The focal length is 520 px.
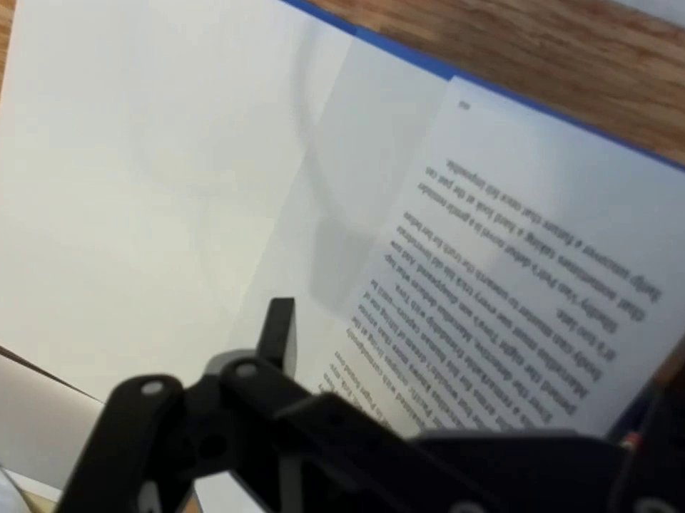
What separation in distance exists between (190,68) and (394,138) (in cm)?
9.7

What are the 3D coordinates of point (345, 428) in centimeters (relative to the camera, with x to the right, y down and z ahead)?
(0.1, 2.9, 8.9)

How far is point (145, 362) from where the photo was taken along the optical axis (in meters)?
0.28

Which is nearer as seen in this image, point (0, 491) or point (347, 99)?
point (347, 99)

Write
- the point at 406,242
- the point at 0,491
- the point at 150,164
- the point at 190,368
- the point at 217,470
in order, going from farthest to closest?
the point at 0,491 → the point at 190,368 → the point at 150,164 → the point at 406,242 → the point at 217,470

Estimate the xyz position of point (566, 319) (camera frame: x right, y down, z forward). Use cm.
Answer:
(6.7, 1.9, 15.8)

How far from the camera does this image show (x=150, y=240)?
0.26 metres

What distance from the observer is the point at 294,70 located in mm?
215

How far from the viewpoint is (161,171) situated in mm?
243

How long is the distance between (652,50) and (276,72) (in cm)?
15.2

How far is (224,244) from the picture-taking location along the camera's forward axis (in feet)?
0.81

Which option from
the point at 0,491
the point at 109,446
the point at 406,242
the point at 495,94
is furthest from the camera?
the point at 0,491

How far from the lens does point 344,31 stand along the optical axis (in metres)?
0.21

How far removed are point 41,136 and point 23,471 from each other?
231 mm

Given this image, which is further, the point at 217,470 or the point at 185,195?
the point at 185,195

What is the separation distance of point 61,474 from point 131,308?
0.496ft

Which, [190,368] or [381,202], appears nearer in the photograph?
[381,202]

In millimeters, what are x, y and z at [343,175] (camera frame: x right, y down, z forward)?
(0, -33, 212)

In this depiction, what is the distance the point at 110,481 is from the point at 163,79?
0.623 feet

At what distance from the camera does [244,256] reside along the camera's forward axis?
24.6 cm

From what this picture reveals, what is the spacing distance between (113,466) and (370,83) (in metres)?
0.16

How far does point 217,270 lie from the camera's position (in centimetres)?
25.2

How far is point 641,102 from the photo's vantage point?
0.22m
